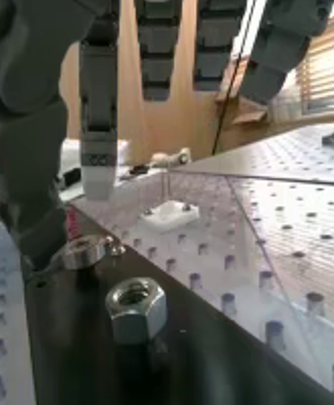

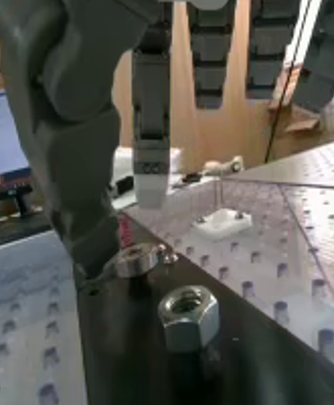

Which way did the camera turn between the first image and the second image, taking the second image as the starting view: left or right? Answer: right
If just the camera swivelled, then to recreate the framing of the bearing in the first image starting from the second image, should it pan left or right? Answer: right
